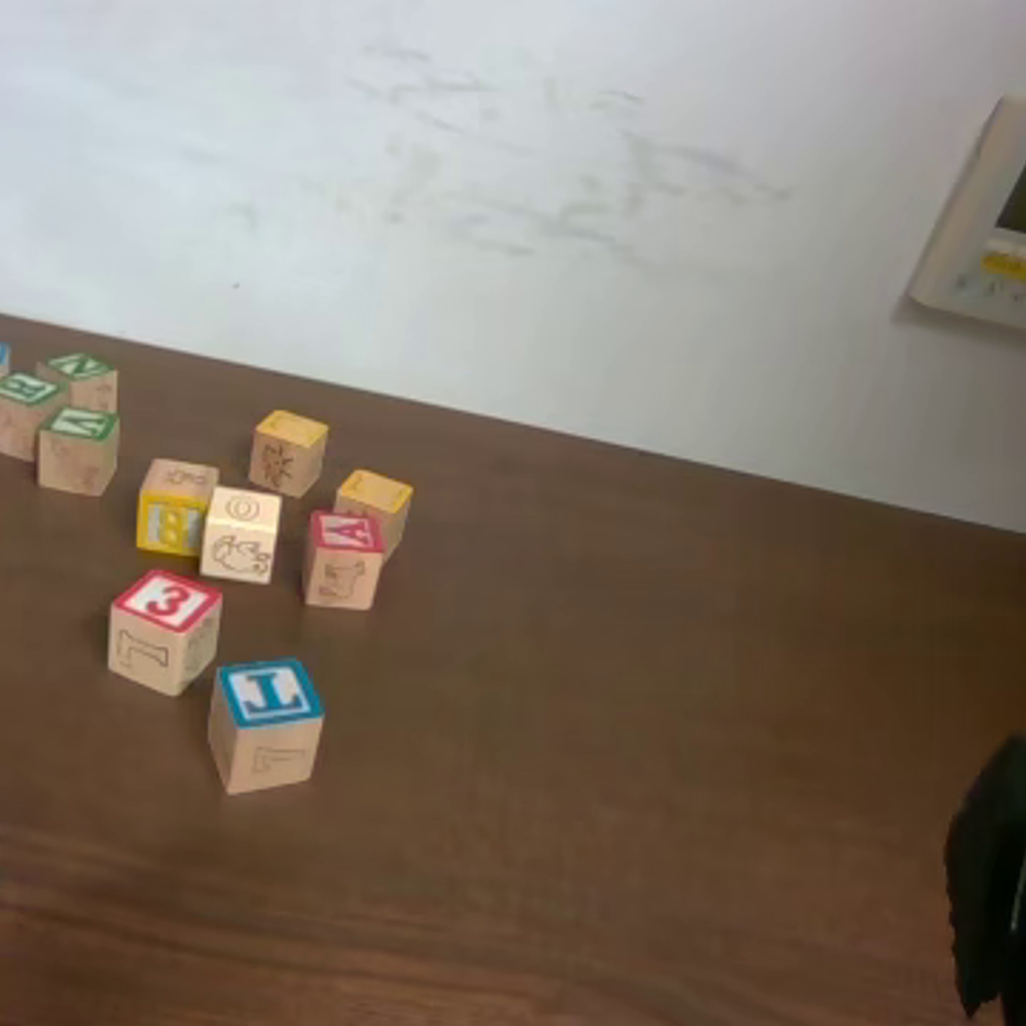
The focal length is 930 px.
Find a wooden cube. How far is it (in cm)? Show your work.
Location: (266, 699)
Edges: (255, 664), (276, 785)
Size in the image = sqrt((276 - 255)**2 + (785 - 664)**2) = 123 px
Real size ~ 4.1 cm
Depth = focal length * real size / size in the image = 930 * 4.1 / 123 = 31.0 cm
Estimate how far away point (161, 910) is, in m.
0.267
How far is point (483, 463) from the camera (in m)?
0.569
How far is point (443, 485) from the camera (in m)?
0.532
